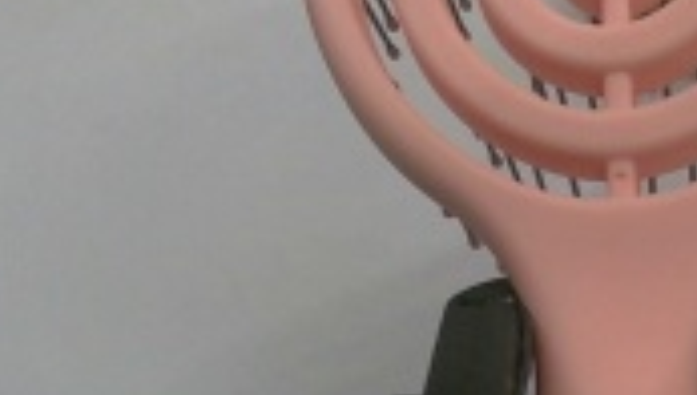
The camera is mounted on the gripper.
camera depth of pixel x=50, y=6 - 32.9 cm
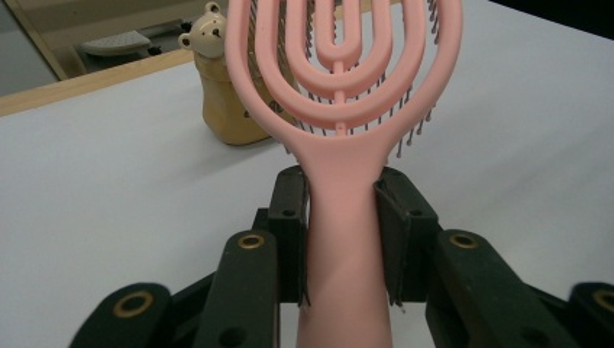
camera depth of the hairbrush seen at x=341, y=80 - 8.8 cm
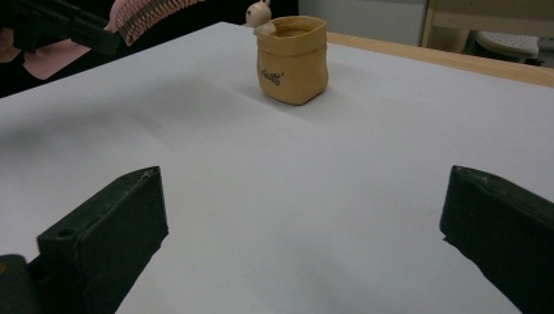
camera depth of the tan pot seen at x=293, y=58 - 28.8 cm
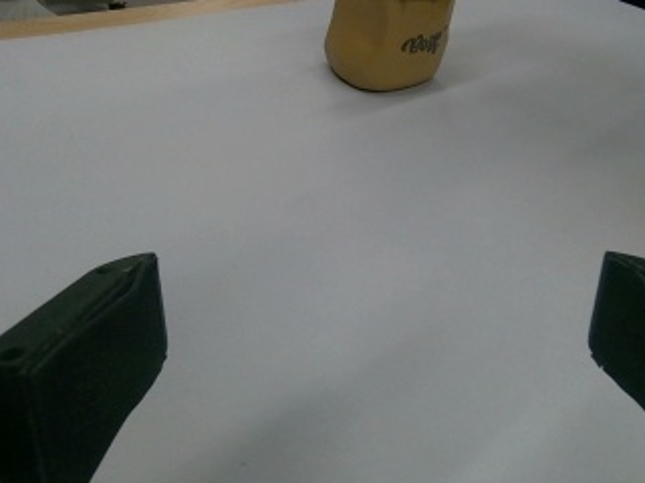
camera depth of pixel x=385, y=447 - 13.4 cm
